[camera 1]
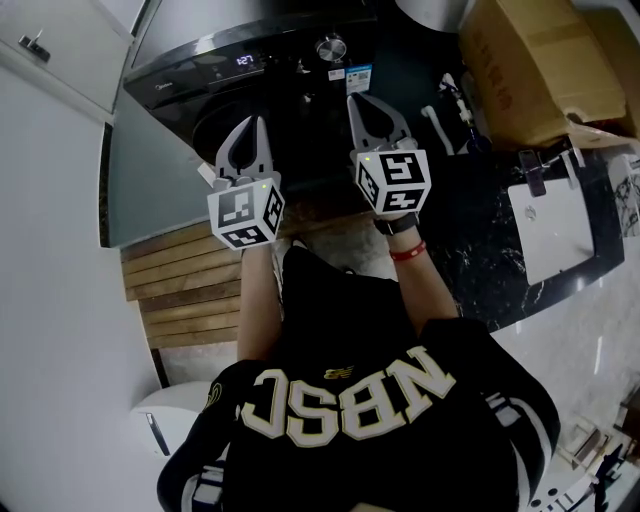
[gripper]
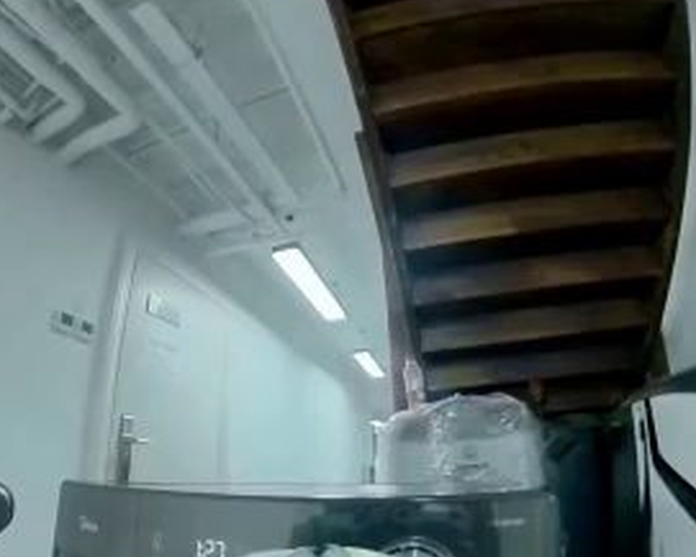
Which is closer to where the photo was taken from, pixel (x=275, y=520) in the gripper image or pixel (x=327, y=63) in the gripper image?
pixel (x=275, y=520) in the gripper image
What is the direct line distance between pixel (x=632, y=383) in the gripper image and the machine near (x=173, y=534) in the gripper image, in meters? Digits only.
2.38
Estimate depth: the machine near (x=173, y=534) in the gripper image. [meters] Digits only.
0.29
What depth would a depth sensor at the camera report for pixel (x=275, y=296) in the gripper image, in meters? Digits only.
3.57
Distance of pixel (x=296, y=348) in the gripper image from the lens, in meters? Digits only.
3.81
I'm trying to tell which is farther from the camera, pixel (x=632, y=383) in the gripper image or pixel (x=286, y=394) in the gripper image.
pixel (x=286, y=394) in the gripper image
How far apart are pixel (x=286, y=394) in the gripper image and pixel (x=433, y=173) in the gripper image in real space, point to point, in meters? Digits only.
2.52
